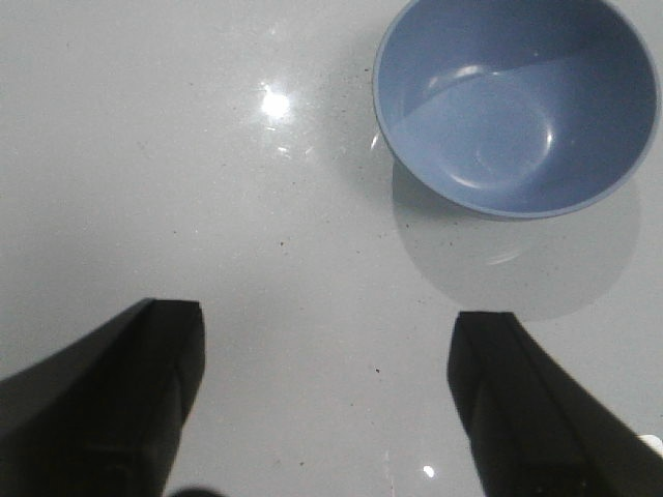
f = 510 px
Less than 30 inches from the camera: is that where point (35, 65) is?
yes
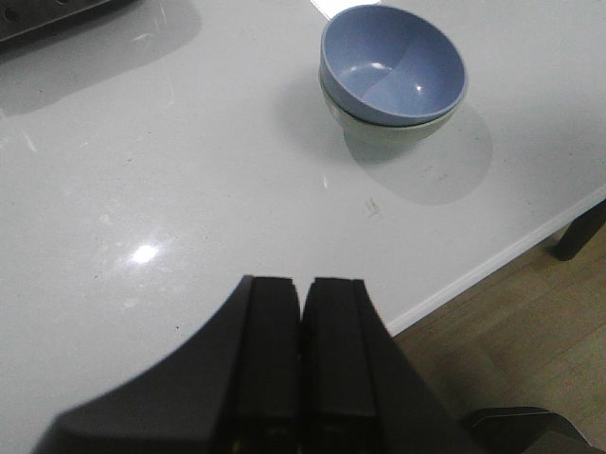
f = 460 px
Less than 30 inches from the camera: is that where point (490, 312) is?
no
